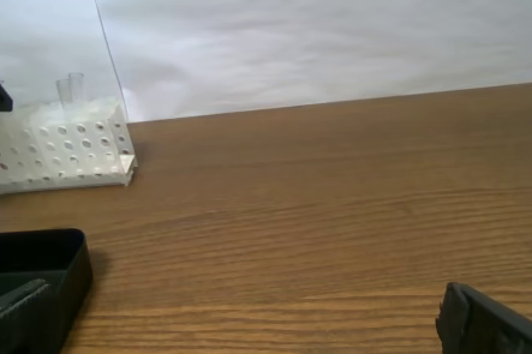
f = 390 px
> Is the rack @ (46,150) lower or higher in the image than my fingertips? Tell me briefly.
In the image, the rack @ (46,150) appears higher than the fingertips.
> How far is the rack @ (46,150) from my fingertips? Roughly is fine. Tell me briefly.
17 inches.
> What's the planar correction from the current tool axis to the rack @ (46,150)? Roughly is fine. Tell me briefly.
Move 10 inches left and 4 inches down.
